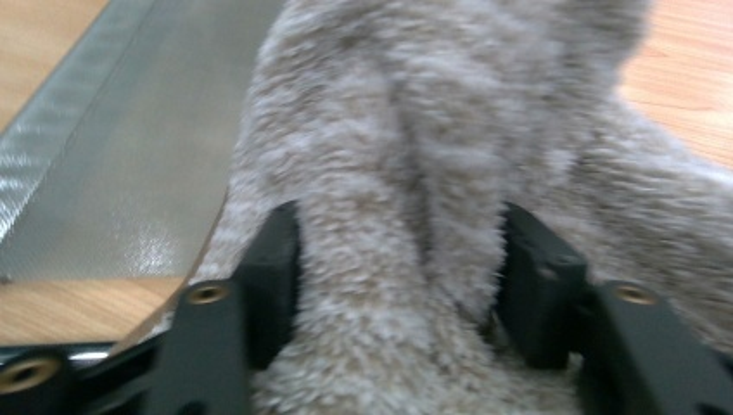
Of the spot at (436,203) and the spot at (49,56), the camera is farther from the spot at (49,56).
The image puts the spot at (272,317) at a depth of seven centimetres.
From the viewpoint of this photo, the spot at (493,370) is eight centimetres away.
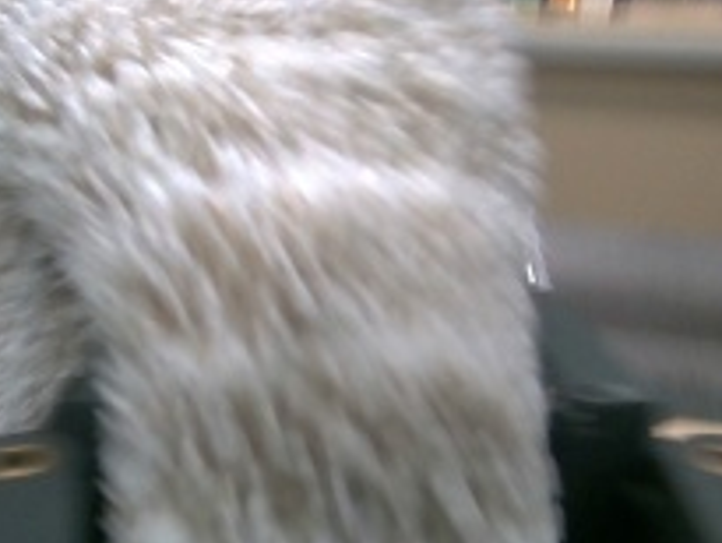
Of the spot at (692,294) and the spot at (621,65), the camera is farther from the spot at (692,294).
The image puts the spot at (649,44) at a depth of one hundred forty-six centimetres.
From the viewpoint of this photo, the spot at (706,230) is one hundred sixty centimetres away.
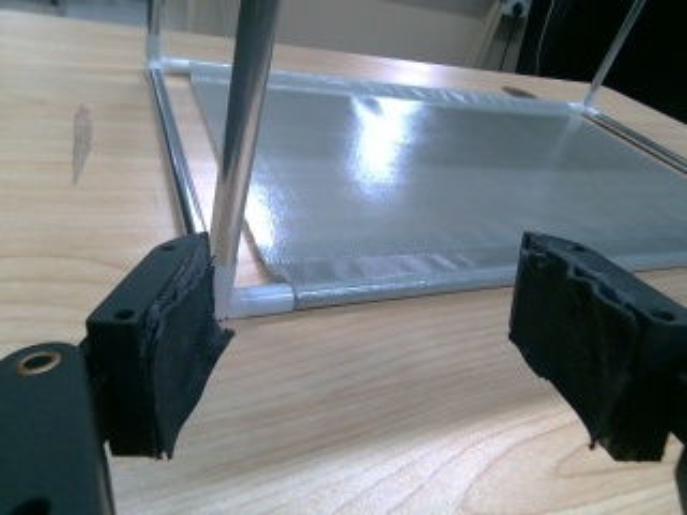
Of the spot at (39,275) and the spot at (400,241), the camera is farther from the spot at (400,241).
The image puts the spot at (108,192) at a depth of twenty-two centimetres.
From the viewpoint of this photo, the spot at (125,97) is thirty centimetres away.
